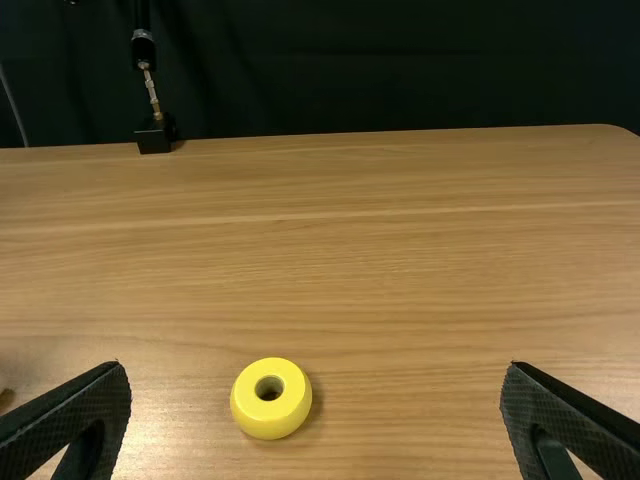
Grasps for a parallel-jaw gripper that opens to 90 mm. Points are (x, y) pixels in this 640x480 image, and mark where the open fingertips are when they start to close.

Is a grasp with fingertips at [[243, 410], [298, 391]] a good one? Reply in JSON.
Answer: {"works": false, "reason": "too_narrow"}

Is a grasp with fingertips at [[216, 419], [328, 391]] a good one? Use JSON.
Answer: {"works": true}

